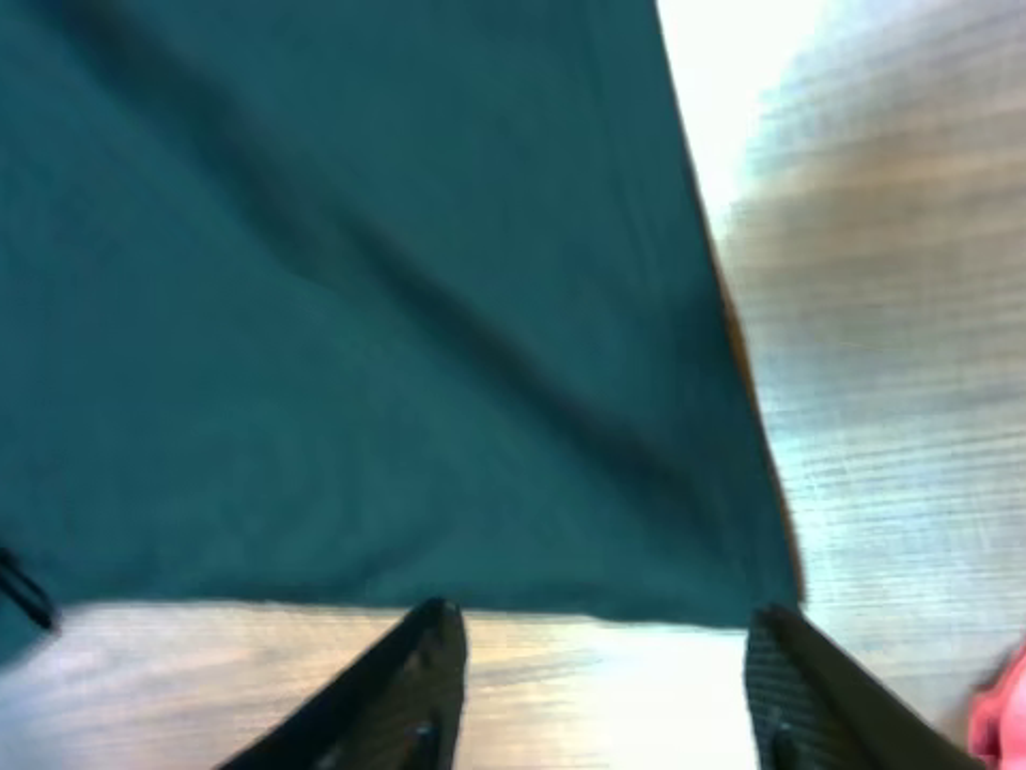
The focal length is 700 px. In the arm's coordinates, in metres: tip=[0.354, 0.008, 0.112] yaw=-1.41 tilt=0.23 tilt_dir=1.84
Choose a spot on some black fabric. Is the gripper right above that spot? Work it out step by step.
Black fabric: pixel (332, 356)
Going straight down, the gripper lands at: (698, 327)
Error right in the picture ~ -0.123 m
Error up in the picture ~ -0.024 m
Picture right, in the arm's axes = (cos(yaw), sin(yaw)) = (cos(-1.41), sin(-1.41)) = (0.160, -0.987)
Picture up, in the arm's axes = (-sin(yaw), cos(yaw)) = (0.987, 0.160)
Move = error right * picture right + error up * picture up = -0.123 * (0.160, -0.987) + (-0.024) * (0.987, 0.160) = (-0.043, 0.118) m
Goal = tip + move = (0.354, 0.008) + (-0.043, 0.118) = (0.311, 0.126) m
Distance to move = sqrt((-0.043)**2 + 0.118**2) = 0.126 m
Lined up (within 0.02 m)? 0.126 >= 0.02, so no
